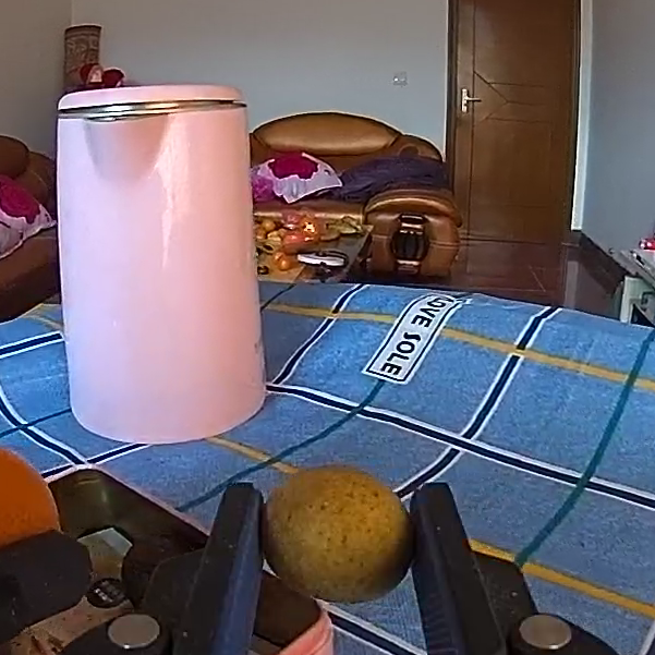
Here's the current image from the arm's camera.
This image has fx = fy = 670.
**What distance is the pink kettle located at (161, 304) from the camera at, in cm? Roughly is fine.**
The camera is 38 cm from the pink kettle located at (161, 304).

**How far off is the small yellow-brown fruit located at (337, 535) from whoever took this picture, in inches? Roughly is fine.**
Roughly 4 in from the viewpoint.

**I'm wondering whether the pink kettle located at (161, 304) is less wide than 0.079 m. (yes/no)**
No

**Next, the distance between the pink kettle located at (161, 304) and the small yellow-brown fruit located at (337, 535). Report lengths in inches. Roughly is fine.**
Best guess: 12 in.

